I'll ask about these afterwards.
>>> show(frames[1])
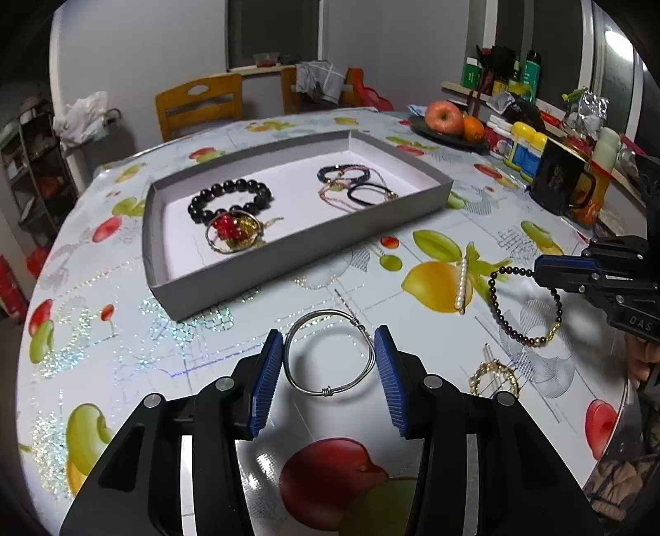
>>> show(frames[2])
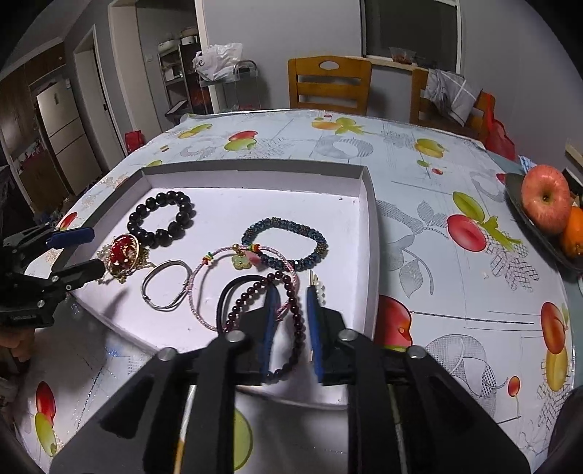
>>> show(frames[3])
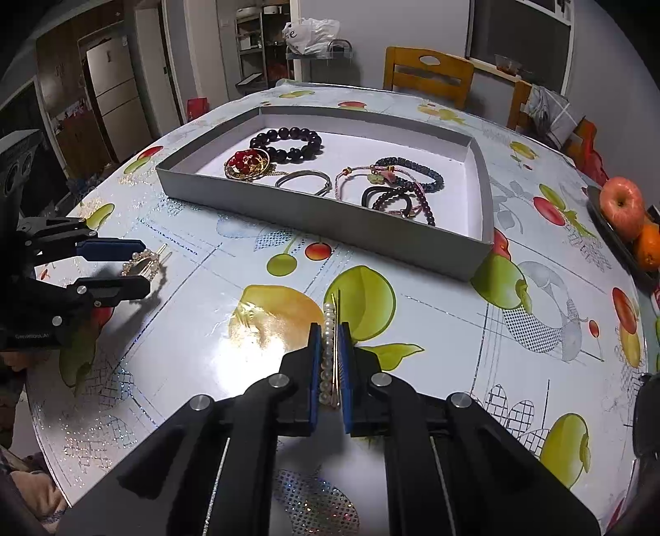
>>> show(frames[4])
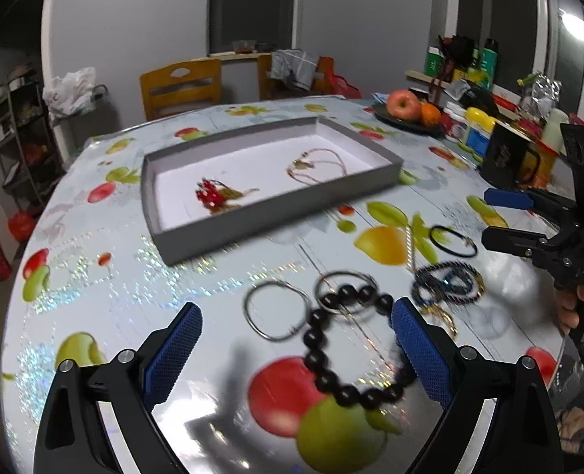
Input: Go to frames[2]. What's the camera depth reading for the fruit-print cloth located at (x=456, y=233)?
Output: 7.1 in
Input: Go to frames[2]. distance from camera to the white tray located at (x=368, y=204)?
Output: 6.7 in
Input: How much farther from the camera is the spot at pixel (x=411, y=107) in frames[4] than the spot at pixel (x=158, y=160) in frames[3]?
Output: 6.3 in
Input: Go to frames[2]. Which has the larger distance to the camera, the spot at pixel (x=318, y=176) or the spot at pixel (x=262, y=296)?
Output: The spot at pixel (x=318, y=176)
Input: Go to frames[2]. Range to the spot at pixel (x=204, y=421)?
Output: 1.5 in
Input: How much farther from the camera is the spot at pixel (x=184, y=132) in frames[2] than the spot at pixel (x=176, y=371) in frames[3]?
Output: 13.6 in
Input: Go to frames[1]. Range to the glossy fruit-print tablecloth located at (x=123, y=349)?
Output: 5.3 in
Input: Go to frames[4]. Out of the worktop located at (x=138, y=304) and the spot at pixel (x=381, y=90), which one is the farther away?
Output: The spot at pixel (x=381, y=90)
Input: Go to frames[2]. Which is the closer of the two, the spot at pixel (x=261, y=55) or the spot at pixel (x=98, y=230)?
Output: The spot at pixel (x=98, y=230)
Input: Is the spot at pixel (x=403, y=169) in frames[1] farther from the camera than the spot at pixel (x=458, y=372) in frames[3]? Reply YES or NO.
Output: YES
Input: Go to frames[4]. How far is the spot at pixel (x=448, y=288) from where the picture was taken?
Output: 7.0 in
